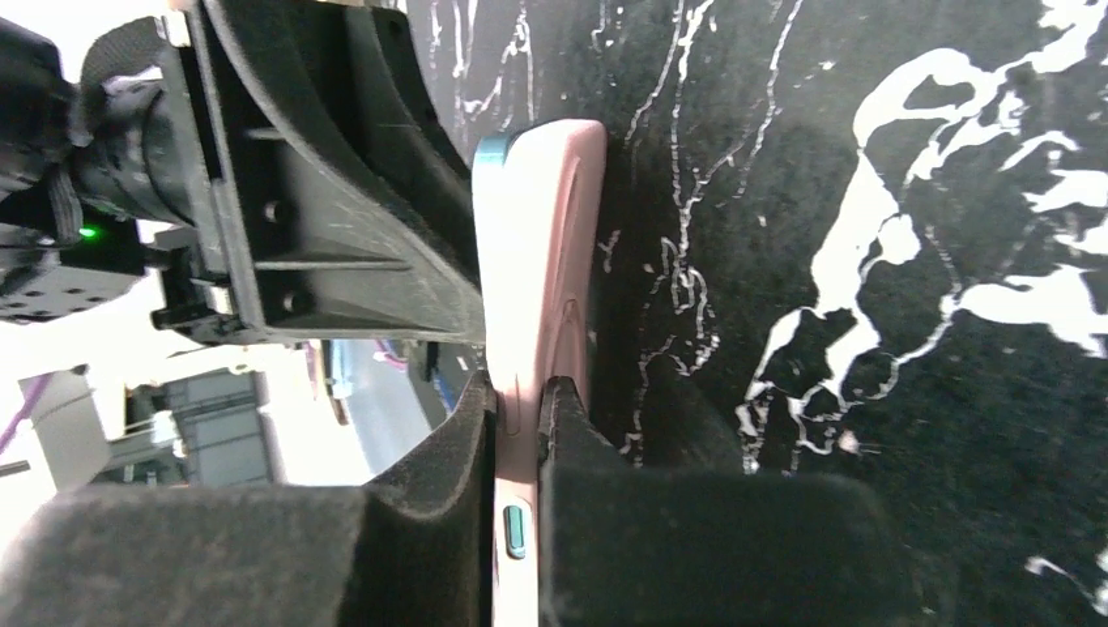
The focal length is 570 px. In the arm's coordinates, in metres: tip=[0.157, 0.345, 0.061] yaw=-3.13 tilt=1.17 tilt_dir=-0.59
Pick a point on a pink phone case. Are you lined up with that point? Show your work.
Pink phone case: at (548, 248)
Going straight down, the gripper lands at: (660, 355)
Error right in the image ≈ 0.011 m (measured in the arm's xy plane; from this camera angle, the point appears left of the landing spot)
Error up in the image ≈ 0.038 m
Image right, in the arm's axes = (cos(yaw), sin(yaw)) = (cos(-3.13), sin(-3.13)) = (-1.000, -0.012)
Image up, in the arm's axes = (-sin(yaw), cos(yaw)) = (0.012, -1.000)
Move = error right × image right + error up × image up = 0.011 × (-1.000, -0.012) + 0.038 × (0.012, -1.000) = (-0.011, -0.038) m
New position = tip + move = (0.157, 0.345) + (-0.011, -0.038) = (0.146, 0.307) m
Distance to move = √((-0.011)² + (-0.038)²) = 0.040 m
Lined up (within 0.02 m)? 0.040 ≥ 0.02, so no
